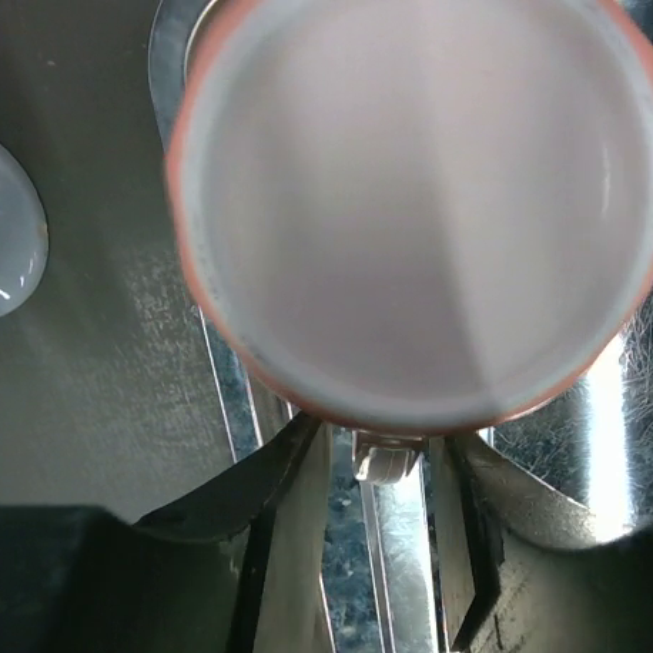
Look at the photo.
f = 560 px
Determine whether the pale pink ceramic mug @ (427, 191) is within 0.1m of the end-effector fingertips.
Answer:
yes
